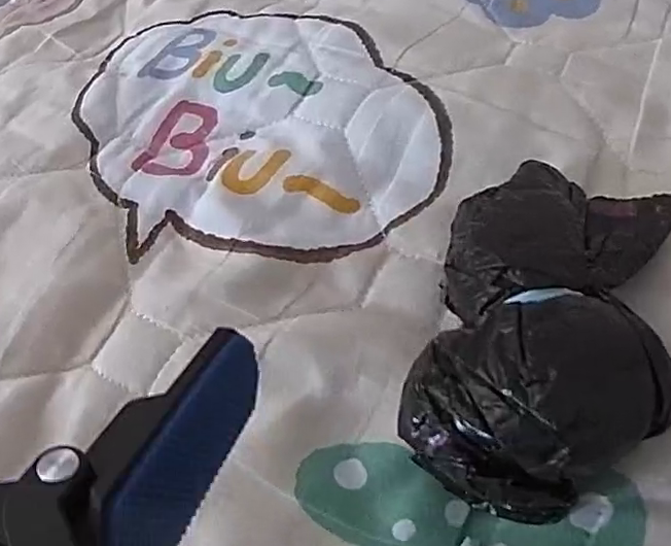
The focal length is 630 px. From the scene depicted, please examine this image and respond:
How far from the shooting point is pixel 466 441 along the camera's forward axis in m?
0.14

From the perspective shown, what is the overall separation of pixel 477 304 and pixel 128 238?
0.14m

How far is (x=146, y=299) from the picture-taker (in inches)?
8.67

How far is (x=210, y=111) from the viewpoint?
0.27 metres

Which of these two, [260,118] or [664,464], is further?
[260,118]

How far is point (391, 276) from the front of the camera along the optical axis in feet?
0.71

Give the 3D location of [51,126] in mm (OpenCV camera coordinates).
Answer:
(-140, -61, 277)

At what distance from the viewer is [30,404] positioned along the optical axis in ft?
0.65

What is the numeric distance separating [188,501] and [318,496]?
8.4cm

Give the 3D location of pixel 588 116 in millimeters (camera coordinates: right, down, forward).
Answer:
(105, -64, 243)

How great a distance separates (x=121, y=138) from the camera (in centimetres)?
27.0

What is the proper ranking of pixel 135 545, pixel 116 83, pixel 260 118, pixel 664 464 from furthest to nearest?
pixel 116 83, pixel 260 118, pixel 664 464, pixel 135 545

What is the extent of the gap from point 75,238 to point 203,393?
0.509ft

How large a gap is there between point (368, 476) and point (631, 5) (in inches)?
10.81

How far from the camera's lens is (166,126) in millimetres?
273

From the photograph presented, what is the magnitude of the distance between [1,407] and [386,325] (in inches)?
5.46

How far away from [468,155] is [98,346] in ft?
0.51

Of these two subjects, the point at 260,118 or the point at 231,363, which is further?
the point at 260,118

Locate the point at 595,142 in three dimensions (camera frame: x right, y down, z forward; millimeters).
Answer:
(104, -51, 234)

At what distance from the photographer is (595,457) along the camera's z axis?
13.8 centimetres

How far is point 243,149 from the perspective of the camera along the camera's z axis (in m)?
0.26

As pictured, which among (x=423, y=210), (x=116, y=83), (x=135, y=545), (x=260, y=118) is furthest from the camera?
(x=116, y=83)
